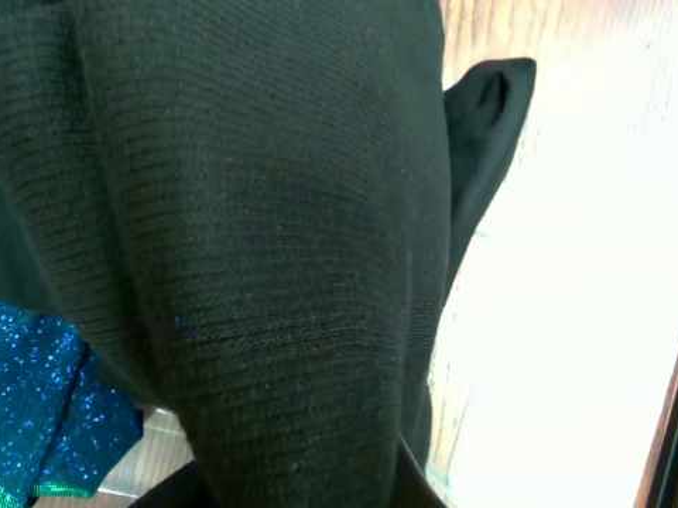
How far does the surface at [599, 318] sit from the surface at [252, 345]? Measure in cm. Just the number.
25.1
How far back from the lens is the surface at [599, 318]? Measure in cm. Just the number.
25.9
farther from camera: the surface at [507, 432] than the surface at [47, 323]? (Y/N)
Y
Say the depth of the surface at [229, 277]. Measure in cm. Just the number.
6.3
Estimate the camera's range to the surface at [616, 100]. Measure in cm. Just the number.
25.0
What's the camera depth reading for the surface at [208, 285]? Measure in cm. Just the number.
6.2
